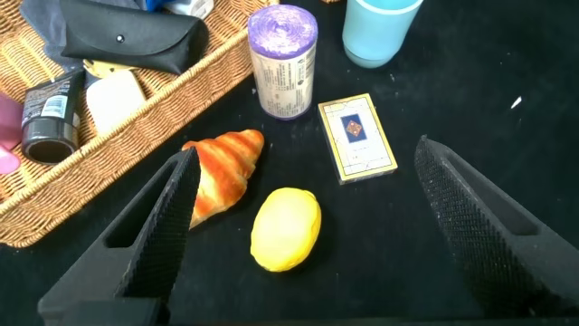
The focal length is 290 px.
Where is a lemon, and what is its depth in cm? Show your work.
Position in the image: (285, 228)
Opposite edges: (269, 271), (301, 189)
Apparent size = sqrt((301 - 269)**2 + (271 - 189)**2) = 88 px
Real size ~ 7.8 cm
Distance from the camera = focal length * real size / apparent size = 290 * 7.8 / 88 = 25.7 cm
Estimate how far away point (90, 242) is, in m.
0.31
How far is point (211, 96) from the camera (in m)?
0.36
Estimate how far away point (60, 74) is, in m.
0.38
